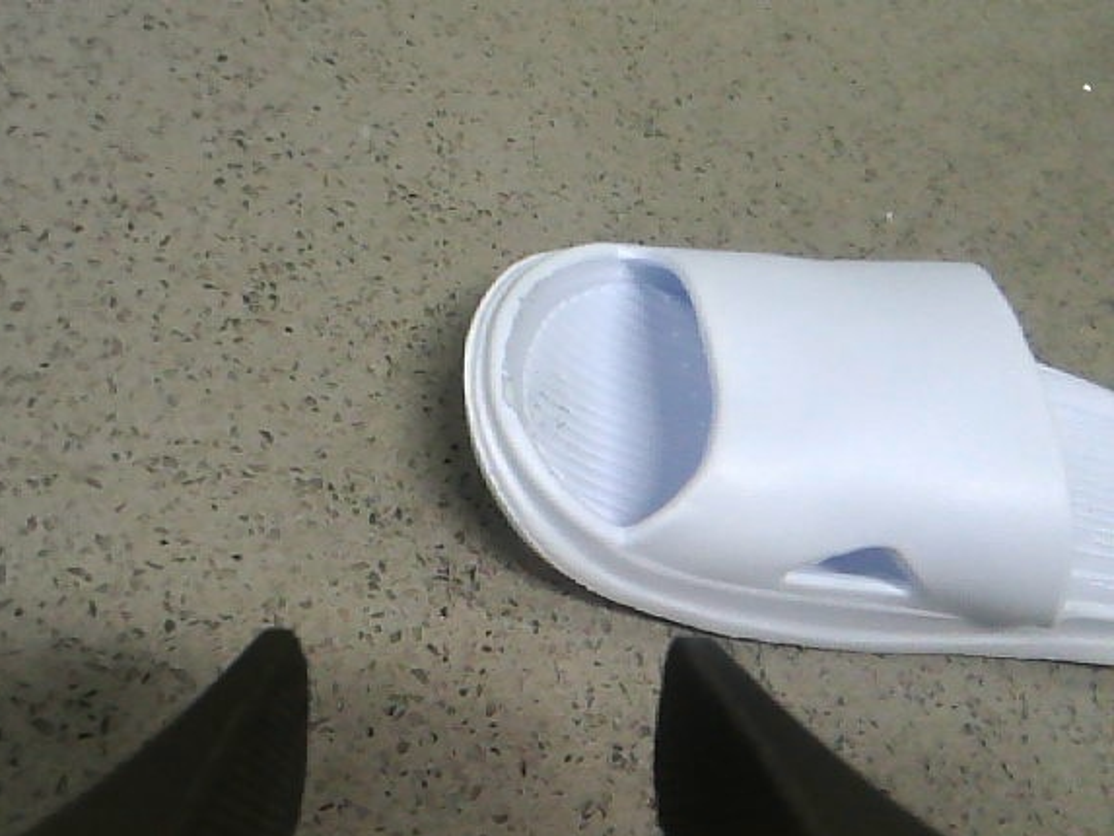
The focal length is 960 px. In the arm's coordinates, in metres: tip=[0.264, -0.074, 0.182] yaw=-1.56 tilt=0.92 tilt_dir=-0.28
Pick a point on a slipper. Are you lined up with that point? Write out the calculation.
Slipper: pixel (774, 448)
Where the gripper would land if lowered straight down: (336, 789)
Error right in the image ≈ 0.073 m
Error up in the image ≈ 0.064 m
Image right, in the arm's axes = (cos(yaw), sin(yaw)) = (cos(-1.56), sin(-1.56)) = (0.011, -1.000)
Image up, in the arm's axes = (-sin(yaw), cos(yaw)) = (1.000, 0.011)
Move = error right × image right + error up × image up = 0.073 × (0.011, -1.000) + 0.064 × (1.000, 0.011) = (0.065, -0.072) m
Goal = tip + move = (0.264, -0.074) + (0.065, -0.072) = (0.329, -0.146) m
Distance to move = √(0.065² + (-0.072)²) = 0.097 m
Lined up (within 0.02 m)? 0.097 ≥ 0.02, so no
